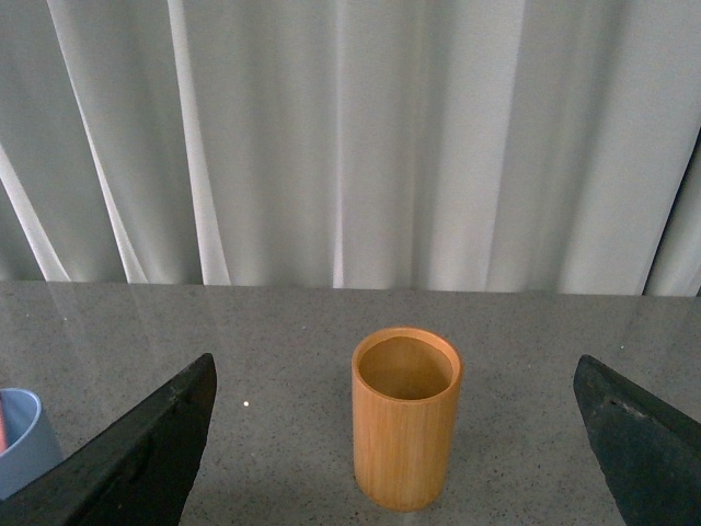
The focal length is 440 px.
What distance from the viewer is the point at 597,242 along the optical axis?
0.60 meters

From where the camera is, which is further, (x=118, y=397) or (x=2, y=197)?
(x=2, y=197)

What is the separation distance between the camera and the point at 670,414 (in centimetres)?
7.7

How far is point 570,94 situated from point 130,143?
0.55 m

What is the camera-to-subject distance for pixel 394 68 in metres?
0.50

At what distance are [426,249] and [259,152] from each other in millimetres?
272

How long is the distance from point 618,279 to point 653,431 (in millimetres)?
642

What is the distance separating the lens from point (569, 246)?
0.62 meters

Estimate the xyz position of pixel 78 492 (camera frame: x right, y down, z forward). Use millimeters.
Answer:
(-38, 32, 61)

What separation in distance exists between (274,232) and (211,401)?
1.831ft

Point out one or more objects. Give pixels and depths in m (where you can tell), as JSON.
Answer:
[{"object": "blue cup", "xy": [19, 439]}, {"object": "holder", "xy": [404, 416], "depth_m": 0.300}]

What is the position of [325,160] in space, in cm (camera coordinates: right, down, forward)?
(-3.3, -14.5, 58.7)

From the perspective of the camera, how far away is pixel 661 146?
1.722 ft

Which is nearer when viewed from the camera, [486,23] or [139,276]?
[486,23]

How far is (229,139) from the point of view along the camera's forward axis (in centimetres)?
54.9

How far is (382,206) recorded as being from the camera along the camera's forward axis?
59.3 centimetres

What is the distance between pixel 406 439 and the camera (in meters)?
0.31

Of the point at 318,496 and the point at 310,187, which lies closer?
the point at 318,496
